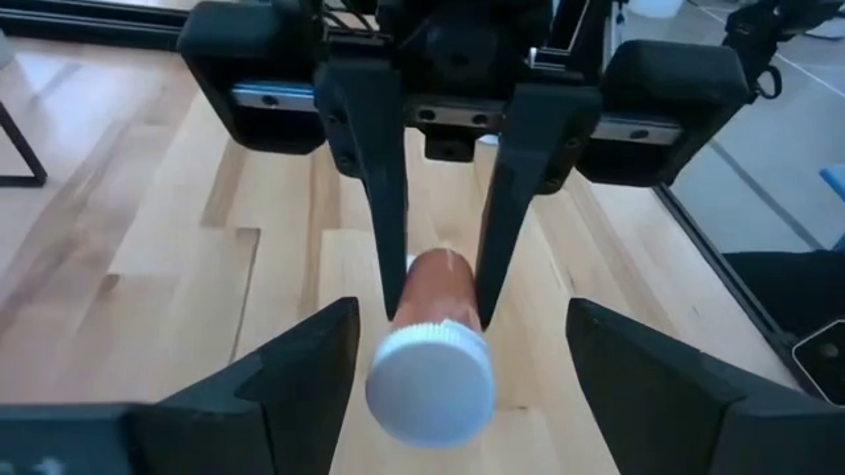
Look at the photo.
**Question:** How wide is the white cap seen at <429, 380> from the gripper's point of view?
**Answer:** ~2.5 centimetres.

